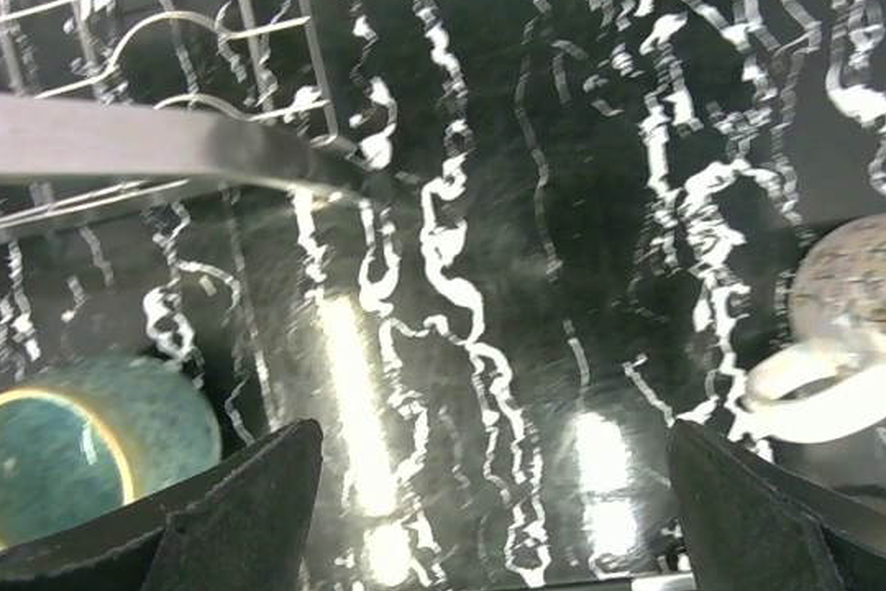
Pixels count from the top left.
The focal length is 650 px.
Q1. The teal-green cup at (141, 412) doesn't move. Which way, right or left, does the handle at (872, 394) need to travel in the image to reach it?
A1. Left.

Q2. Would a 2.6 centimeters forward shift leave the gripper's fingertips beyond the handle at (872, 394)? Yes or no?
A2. No.

